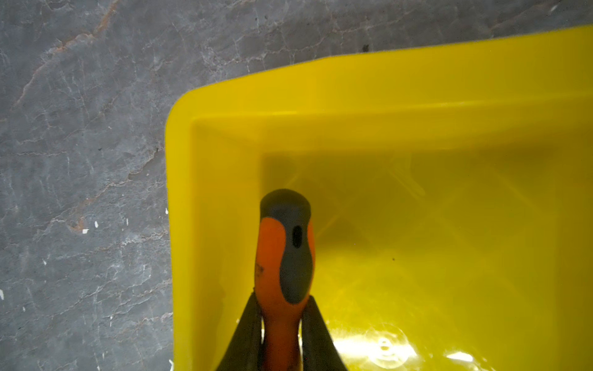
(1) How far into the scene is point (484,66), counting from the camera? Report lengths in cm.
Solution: 6.2 centimeters.
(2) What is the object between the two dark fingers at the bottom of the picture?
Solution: It looks like a screwdriver, seen from its handle end.
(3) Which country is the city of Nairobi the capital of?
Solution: Nairobi is the capital of Kenya.
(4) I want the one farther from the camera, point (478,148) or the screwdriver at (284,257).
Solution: Point (478,148).
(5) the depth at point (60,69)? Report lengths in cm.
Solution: 18.4 centimeters.
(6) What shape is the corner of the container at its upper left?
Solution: The corner is rounded.
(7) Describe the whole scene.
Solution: A gripper with dark fingers is over a shiny yellow plastic bin, with an orange and dark grey screwdriver handle between its fingers. The bin sits on a grey, stone-like surface with cracks and small pale specks. Bright light reflects off the bottom of the bin.
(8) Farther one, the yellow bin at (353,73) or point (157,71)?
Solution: Point (157,71).
